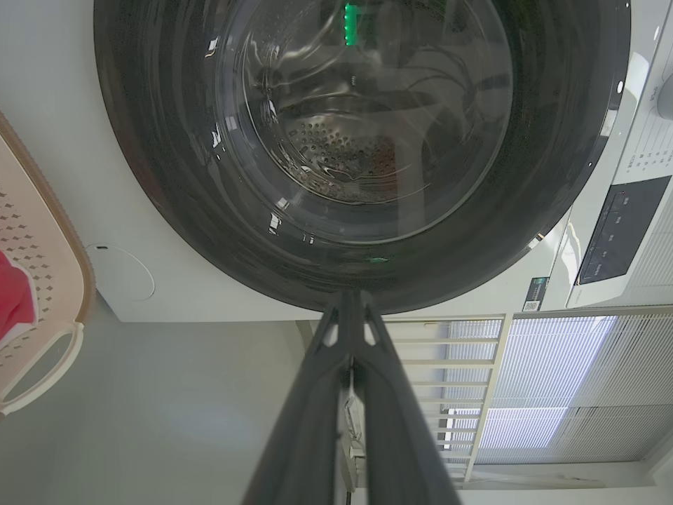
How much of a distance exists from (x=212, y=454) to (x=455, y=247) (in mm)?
841

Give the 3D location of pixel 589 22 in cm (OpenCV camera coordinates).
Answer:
(20.1, -18.3, 24.8)

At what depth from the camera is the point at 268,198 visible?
1.390 ft

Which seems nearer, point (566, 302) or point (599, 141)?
point (599, 141)

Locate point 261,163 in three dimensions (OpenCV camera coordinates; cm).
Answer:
(-9.1, -10.9, 41.8)

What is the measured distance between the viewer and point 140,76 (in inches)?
12.38

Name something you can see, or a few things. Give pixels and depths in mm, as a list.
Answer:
- basket [7, 211]: 349 mm
- door [358, 140]: 400 mm

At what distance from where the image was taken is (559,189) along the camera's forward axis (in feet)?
1.077

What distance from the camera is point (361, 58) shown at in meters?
0.352

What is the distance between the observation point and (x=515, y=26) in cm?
27.3

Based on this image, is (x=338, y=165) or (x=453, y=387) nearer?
(x=338, y=165)

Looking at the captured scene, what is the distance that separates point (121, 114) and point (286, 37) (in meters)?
0.183

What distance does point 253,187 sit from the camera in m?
0.411

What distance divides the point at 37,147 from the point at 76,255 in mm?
144

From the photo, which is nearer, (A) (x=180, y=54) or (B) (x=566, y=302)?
(A) (x=180, y=54)

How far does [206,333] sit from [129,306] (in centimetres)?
35.8

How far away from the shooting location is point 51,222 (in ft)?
1.192

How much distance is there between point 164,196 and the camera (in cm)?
37.1
